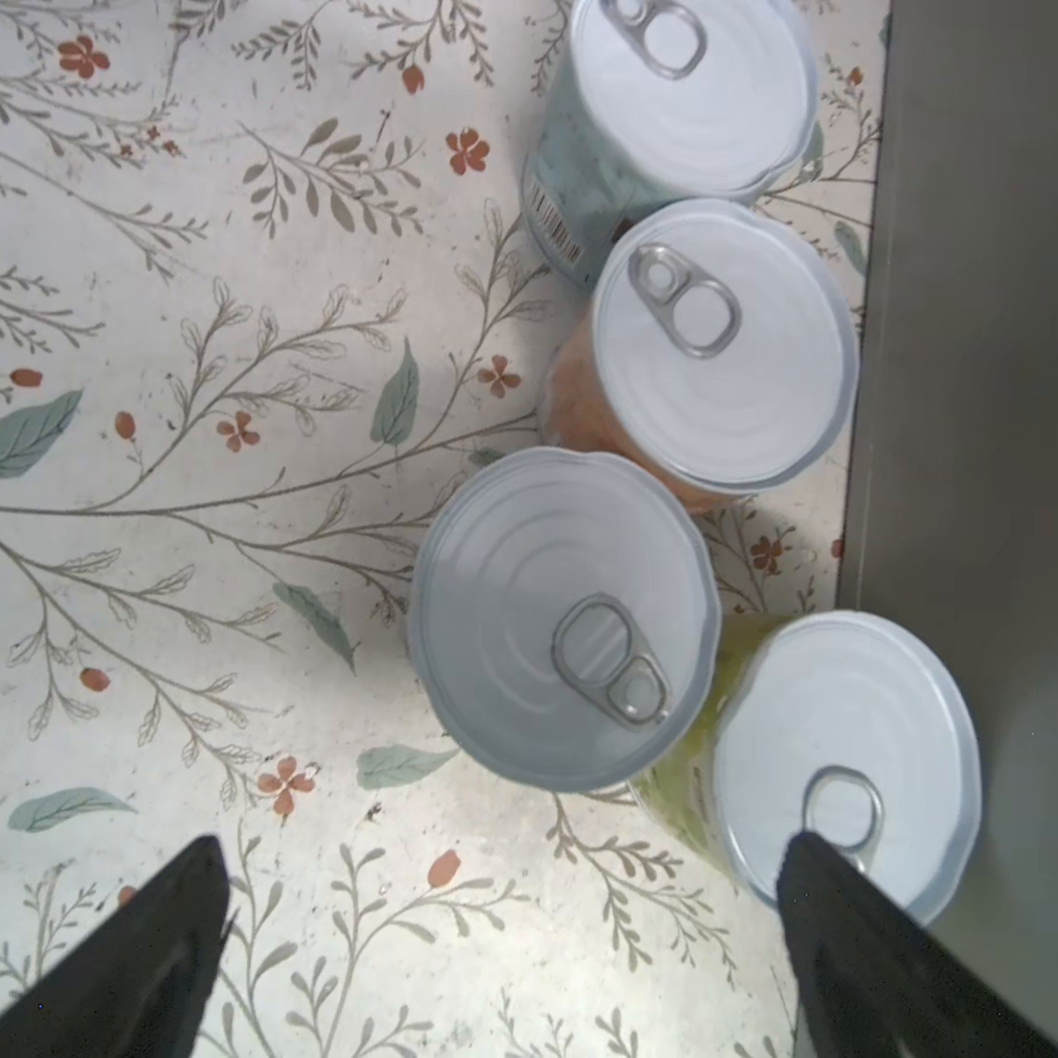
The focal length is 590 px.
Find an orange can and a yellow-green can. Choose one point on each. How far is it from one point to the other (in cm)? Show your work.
Orange can: pixel (728, 349), depth ~ 15.6 cm
Yellow-green can: pixel (847, 724), depth ~ 14.9 cm
Offset across the image ~ 9.4 cm
Depth offset = 15.6 - 14.9 = 0.7 cm
Straight-line distance = sqrt(offset across the image**2 + depth offset**2) = sqrt(9.4**2 + 0.7**2) = 9.4 cm
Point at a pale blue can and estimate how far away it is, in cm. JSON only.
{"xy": [681, 91], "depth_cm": 16.4}
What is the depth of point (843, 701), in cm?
15.0
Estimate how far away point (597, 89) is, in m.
0.160
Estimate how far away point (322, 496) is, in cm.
19.2
